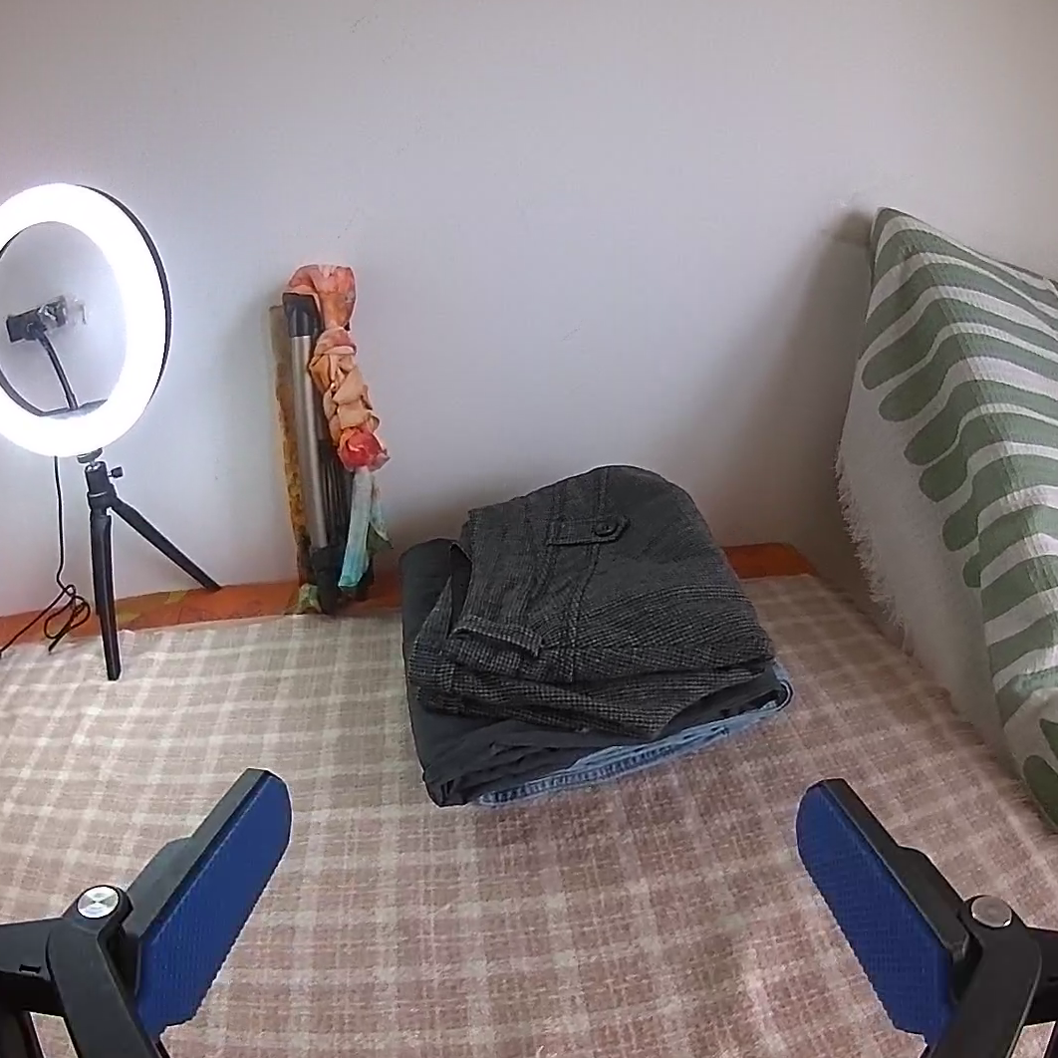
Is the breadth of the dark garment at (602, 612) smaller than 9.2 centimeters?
No
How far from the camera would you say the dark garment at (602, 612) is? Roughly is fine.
39 centimeters or so.
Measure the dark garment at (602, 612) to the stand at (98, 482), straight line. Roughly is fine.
I get 50 centimeters.
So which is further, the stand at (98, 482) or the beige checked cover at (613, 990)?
The stand is the farther one.
